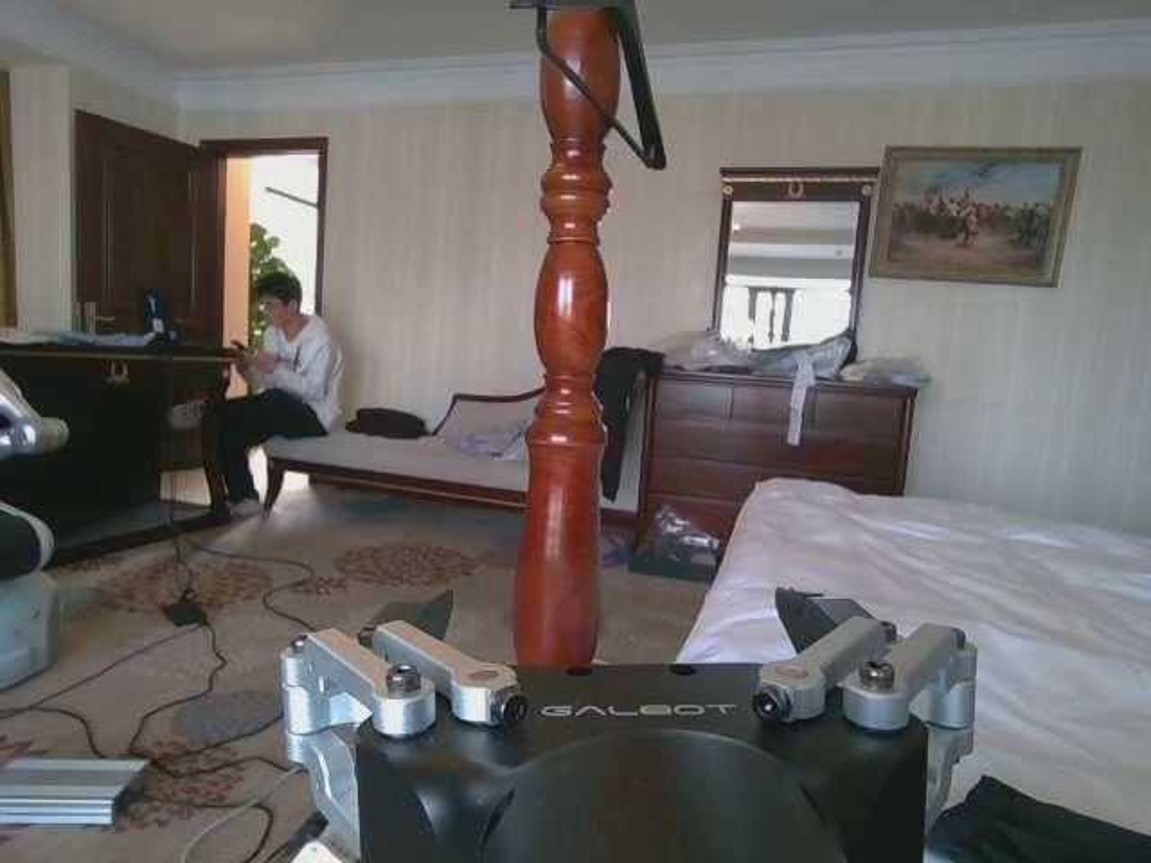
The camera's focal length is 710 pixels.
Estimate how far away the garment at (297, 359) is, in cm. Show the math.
Real size: about 43.3 cm
Edges: (264, 341), (338, 382)
Apparent size = sqrt((338 - 264)^2 + (382 - 341)^2) = 85 px
Depth = focal length * real size / apparent size = 710 * 43.3 / 85 = 361.7 cm
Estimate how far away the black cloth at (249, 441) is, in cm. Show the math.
Real size: about 47.9 cm
Edges: (222, 466), (297, 399)
Apparent size = sqrt((297 - 222)^2 + (466 - 399)^2) = 101 px
Depth = focal length * real size / apparent size = 710 * 47.9 / 101 = 336.7 cm
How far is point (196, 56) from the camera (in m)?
4.24
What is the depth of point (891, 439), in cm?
306.1
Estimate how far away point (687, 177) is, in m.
3.69
